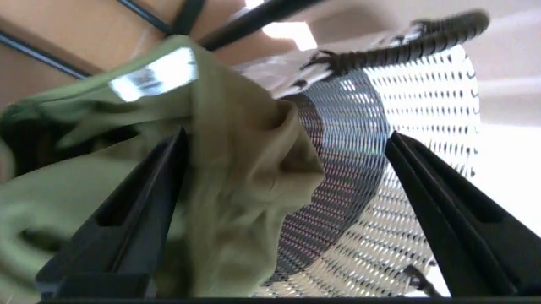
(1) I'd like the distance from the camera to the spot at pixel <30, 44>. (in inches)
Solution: about 15.4in
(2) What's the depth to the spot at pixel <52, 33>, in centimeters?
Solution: about 40.6cm
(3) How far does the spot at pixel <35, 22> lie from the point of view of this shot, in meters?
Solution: about 0.386m
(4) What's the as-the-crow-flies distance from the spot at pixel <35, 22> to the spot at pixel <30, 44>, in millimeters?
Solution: about 32mm
